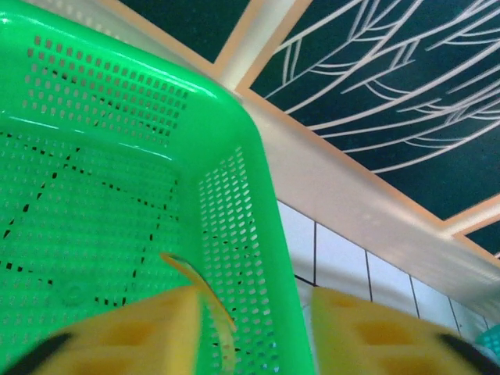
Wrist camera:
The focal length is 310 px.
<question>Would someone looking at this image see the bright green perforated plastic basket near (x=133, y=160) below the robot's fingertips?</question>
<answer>No.</answer>
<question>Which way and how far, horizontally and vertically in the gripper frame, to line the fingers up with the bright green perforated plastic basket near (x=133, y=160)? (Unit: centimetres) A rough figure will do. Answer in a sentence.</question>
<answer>It's 12 centimeters to the left and 4 centimeters down in the gripper's frame.</answer>
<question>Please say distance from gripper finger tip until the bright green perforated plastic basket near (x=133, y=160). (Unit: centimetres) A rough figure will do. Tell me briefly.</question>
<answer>Roughly 26 centimeters.</answer>
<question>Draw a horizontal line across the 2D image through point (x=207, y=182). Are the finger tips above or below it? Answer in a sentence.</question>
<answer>The finger tips appear below point (x=207, y=182) in the 2D image.</answer>
